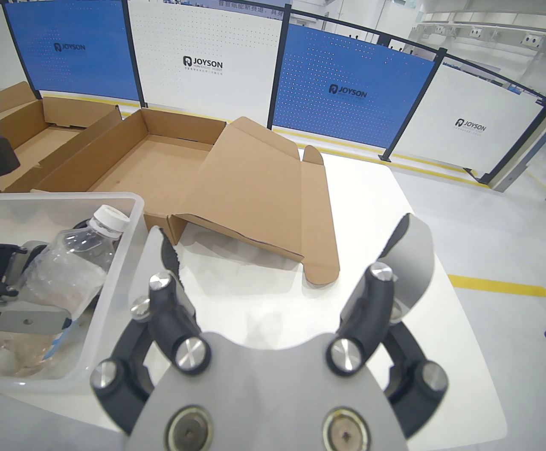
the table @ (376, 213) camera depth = 441 mm.
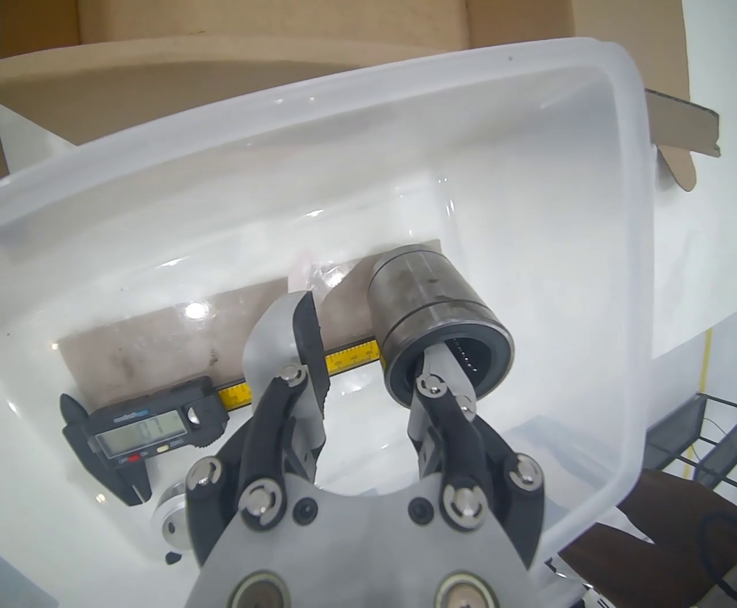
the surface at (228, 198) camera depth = 137 mm.
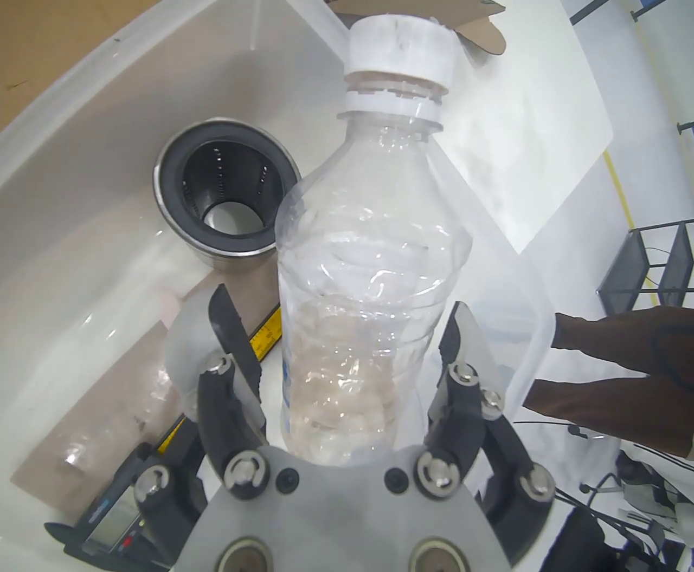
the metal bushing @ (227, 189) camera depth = 144 mm.
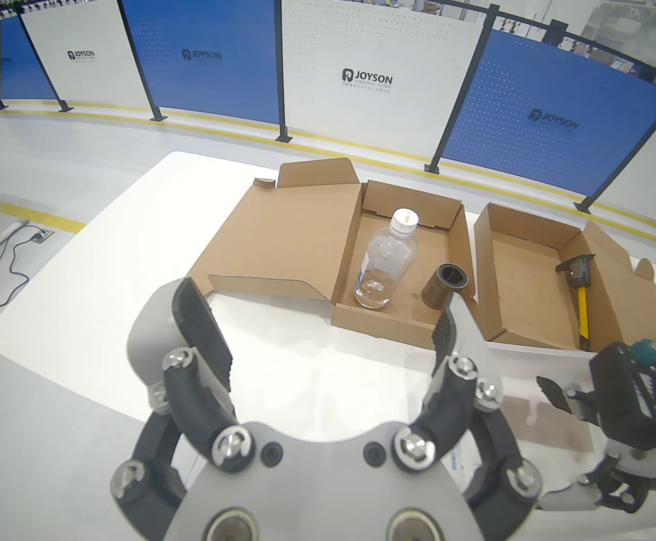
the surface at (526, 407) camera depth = 343 mm.
